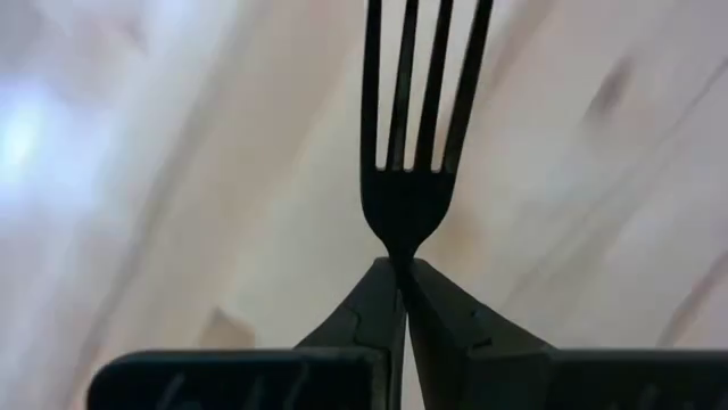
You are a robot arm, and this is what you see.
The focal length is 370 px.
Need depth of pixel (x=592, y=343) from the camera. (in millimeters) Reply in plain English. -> From the lens, pixel (x=592, y=343) is about 147 mm away.
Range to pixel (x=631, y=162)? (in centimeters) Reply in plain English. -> In camera coordinates, pixel (x=631, y=162) has a depth of 13.8 cm.
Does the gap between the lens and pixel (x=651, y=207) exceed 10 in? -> no
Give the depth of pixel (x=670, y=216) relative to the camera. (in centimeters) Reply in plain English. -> Seen from the camera, pixel (x=670, y=216) lies at a depth of 13.8 cm.
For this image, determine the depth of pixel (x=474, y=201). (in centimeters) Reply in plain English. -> In camera coordinates, pixel (x=474, y=201) has a depth of 14.8 cm.
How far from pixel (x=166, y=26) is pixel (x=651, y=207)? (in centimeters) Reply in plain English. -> From pixel (x=651, y=207) to pixel (x=166, y=26) it is 21.3 cm.
